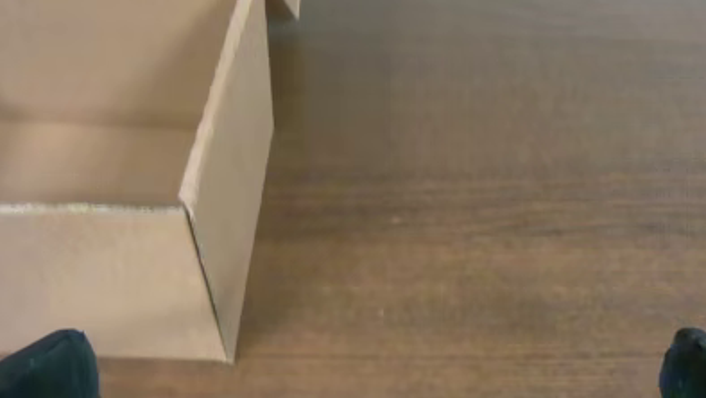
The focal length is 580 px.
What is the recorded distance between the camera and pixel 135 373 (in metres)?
0.239

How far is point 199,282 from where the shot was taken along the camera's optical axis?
20.0 cm

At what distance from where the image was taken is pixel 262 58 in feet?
0.887

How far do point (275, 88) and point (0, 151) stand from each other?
0.148 m

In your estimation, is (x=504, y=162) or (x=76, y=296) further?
(x=504, y=162)

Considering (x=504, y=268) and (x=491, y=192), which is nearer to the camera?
(x=504, y=268)

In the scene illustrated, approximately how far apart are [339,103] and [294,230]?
0.094m

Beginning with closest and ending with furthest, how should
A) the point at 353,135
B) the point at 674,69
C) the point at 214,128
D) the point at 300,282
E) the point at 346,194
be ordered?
the point at 214,128, the point at 300,282, the point at 346,194, the point at 353,135, the point at 674,69

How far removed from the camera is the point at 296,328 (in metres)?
0.252

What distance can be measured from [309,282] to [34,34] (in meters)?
0.176

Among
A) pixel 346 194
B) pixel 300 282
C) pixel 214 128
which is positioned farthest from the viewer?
pixel 346 194

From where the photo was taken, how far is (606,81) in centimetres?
36.4

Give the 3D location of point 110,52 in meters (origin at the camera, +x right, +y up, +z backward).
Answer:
(-0.118, 0.072, -0.285)

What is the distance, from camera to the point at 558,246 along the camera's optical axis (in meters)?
0.281

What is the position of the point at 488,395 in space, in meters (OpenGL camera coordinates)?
(0.054, -0.078, -0.236)

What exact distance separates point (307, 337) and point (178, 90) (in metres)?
0.144

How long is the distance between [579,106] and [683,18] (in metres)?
0.151

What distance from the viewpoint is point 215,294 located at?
0.692 ft

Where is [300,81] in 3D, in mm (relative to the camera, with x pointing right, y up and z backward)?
(-32, 72, -353)

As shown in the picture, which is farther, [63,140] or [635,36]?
[635,36]

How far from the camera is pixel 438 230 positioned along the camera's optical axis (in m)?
0.286

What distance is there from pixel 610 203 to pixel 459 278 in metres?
0.097

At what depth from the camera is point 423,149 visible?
1.051 ft
